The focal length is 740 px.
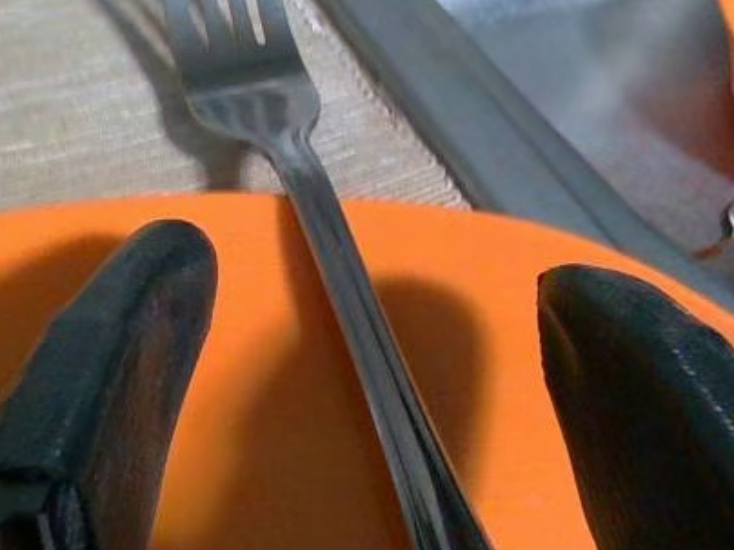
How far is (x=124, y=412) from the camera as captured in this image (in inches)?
2.76

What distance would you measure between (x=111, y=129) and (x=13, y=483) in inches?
4.15

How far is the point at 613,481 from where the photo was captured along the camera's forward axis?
85 millimetres

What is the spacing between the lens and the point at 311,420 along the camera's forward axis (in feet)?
0.356

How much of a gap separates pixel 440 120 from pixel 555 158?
0.088ft

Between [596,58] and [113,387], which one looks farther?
[596,58]

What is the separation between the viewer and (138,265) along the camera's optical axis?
0.286 feet

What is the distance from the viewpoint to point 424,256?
0.128 m

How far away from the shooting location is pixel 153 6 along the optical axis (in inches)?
6.75

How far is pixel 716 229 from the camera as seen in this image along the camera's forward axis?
40.0cm

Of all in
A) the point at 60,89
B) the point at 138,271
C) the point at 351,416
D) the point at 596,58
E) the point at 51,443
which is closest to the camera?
the point at 51,443

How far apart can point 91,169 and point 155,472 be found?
8.0cm

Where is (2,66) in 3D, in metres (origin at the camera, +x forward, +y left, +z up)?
(0.154, 0.080, 0.045)

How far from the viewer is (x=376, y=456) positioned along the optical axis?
0.107 m

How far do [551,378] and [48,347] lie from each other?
0.205ft

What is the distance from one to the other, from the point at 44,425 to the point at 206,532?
0.042m

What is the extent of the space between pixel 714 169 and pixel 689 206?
0.033 metres

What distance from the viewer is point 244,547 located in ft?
0.319

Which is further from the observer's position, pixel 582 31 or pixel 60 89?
pixel 582 31

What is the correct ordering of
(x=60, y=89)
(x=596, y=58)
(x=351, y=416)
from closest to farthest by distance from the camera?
(x=351, y=416), (x=60, y=89), (x=596, y=58)

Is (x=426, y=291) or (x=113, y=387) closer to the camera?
(x=113, y=387)

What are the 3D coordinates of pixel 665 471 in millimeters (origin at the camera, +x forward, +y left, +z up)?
(74, -28, -19)

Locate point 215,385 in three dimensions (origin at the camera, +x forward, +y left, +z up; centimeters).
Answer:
(11.0, 2.3, -1.7)
